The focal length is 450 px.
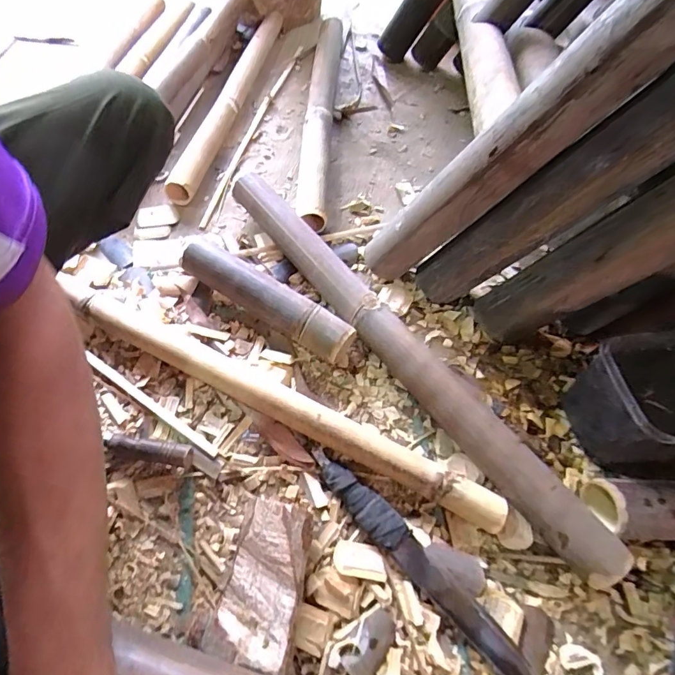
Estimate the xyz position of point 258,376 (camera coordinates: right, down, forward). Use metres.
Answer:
(-0.102, 0.046, 0.556)

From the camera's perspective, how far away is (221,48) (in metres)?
0.895

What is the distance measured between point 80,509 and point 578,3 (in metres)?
0.780

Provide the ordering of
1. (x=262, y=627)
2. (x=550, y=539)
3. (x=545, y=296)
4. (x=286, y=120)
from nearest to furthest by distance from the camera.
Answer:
1. (x=262, y=627)
2. (x=550, y=539)
3. (x=545, y=296)
4. (x=286, y=120)

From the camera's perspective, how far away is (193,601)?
0.461 m

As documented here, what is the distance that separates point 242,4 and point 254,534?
1142 millimetres

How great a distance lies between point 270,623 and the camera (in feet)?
1.395

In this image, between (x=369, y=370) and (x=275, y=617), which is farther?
(x=369, y=370)

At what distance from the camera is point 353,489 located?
0.513 metres

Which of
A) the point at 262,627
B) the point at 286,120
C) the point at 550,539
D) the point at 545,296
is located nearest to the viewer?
the point at 262,627

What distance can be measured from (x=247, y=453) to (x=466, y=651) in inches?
11.17

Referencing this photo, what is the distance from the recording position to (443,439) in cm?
58.0

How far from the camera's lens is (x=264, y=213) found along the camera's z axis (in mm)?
650

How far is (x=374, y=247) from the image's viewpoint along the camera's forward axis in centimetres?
65.3

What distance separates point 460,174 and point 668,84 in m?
0.184

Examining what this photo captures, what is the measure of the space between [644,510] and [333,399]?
12.76 inches

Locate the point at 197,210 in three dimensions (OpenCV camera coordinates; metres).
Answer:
(-0.243, -0.221, 0.730)

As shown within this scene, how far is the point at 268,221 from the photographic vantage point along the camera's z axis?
2.135 feet

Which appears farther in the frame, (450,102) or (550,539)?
(450,102)

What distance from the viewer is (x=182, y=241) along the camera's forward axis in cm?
69.3

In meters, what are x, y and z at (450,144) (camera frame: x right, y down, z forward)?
(0.200, -0.359, 0.839)

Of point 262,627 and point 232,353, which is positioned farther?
point 232,353

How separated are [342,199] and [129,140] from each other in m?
0.427
